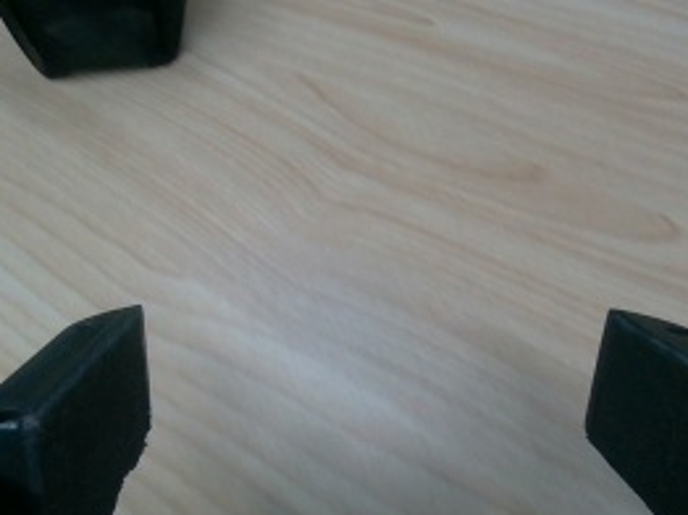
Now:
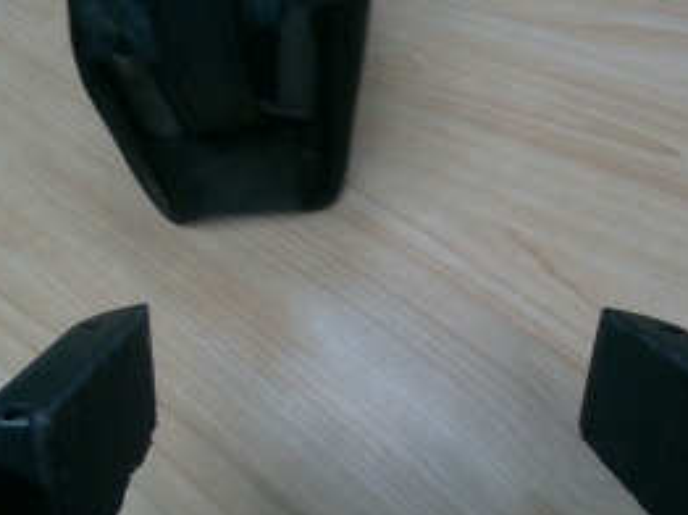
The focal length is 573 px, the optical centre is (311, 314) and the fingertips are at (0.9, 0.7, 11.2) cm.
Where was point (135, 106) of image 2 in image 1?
out of view
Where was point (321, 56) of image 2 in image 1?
out of view
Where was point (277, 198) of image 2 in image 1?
[128, 56]
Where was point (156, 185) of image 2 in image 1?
[29, 43]
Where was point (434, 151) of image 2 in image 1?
[252, 21]
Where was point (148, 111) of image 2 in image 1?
out of view
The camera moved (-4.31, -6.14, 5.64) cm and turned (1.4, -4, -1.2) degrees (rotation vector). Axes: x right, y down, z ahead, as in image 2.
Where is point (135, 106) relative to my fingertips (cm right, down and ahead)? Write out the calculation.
Match in image 1: out of view, so can't triangulate
Estimated depth ≈ 14.2 cm
Right of the camera = (x − centre x) × depth ÷ focal length = (135 − 311) × 14.2 ÷ 573 = -4.4 cm
Down from the camera = (y − centre y) × depth ÷ focal length = (106 − 314) × 14.2 ÷ 573 = -5.2 cm
From the fingertips = (right, down, depth) − fingertips = (-4.4, -5.2, 14.2) − (0.9, 0.7, 11.2) = (-5.3, -5.9, 3.0) cm
Would closing now pinch that exact spot? no
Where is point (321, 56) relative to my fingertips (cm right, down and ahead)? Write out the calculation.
Match in image 1: out of view, so can't triangulate
Estimated depth ≈ 13.7 cm
Right of the camera = (x − centre x) × depth ÷ focal length = (321 − 311) × 13.7 ÷ 573 = 0.2 cm
Down from the camera = (y − centre y) × depth ÷ focal length = (56 − 314) × 13.7 ÷ 573 = -6.2 cm
From the fingertips = (right, down, depth) − fingertips = (0.2, -6.2, 13.7) − (0.9, 0.7, 11.2) = (-0.7, -6.9, 2.5) cm
Would closing now pinch that exact spot? no
